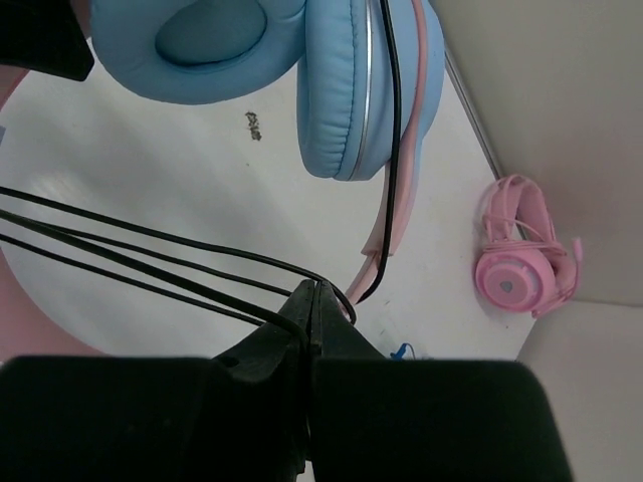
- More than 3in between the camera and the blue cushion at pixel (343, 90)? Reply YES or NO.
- YES
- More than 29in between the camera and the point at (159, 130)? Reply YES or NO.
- NO
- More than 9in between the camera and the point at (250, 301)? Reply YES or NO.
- YES
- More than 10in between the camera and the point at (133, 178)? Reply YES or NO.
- YES
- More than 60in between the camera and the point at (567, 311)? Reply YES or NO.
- NO
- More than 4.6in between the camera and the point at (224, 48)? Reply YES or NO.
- YES
